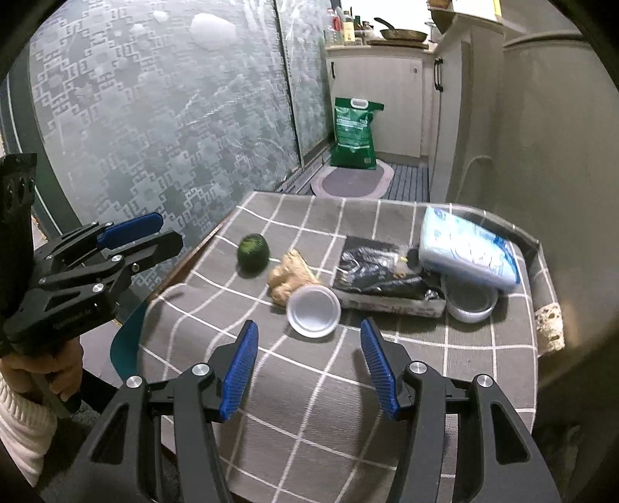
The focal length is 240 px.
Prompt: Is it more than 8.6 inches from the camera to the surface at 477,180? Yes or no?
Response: Yes

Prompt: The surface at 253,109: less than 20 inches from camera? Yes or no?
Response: No

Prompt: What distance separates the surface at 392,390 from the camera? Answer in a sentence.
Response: Along the camera's viewing axis, the surface at 392,390 is 2.7 inches out.

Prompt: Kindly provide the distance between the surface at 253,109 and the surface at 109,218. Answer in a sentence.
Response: Measured in 3D, the distance from the surface at 253,109 to the surface at 109,218 is 22.5 inches.

